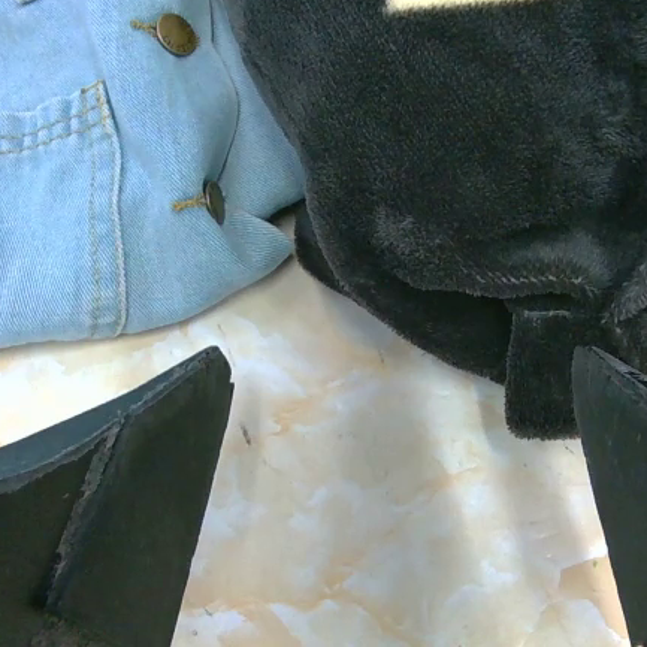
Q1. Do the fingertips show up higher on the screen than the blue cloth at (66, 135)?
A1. No.

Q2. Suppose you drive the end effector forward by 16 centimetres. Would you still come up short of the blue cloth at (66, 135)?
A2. No.

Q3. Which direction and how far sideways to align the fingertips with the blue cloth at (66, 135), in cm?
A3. Left by 12.9 centimetres.

